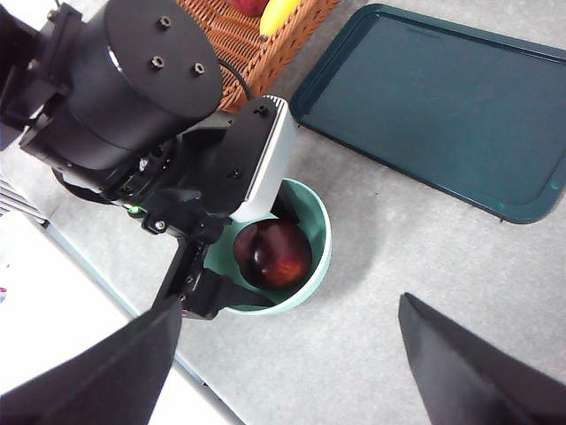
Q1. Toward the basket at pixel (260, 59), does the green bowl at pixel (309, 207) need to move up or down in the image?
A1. up

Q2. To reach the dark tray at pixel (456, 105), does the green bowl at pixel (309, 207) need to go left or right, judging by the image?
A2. right

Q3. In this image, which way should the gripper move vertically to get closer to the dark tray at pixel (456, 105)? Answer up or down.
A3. up

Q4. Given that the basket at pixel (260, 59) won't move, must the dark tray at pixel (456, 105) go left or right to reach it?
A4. left

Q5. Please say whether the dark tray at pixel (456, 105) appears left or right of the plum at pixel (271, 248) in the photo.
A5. right

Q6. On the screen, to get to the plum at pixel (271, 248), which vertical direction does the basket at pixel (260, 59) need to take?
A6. down

